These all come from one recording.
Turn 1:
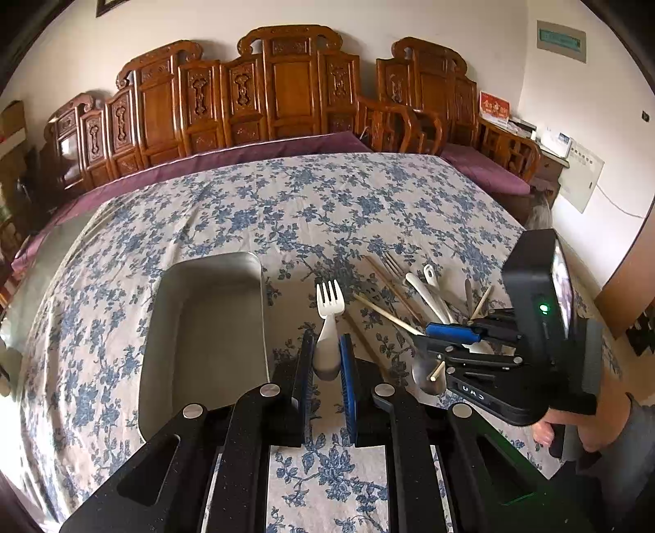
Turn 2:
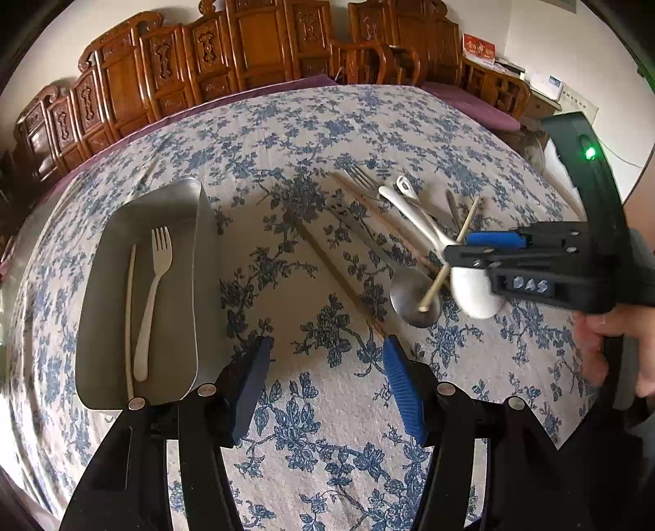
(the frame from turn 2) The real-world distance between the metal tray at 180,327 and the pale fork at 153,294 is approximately 47 mm.
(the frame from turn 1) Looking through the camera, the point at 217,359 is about 238 mm away.
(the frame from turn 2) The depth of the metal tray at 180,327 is 182 mm.
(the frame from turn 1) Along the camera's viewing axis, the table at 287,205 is 442 mm out.
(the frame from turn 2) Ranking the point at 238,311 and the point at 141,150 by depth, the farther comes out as the point at 141,150.
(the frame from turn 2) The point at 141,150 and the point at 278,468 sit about 618 mm from each other.
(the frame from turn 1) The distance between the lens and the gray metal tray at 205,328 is 262 mm.
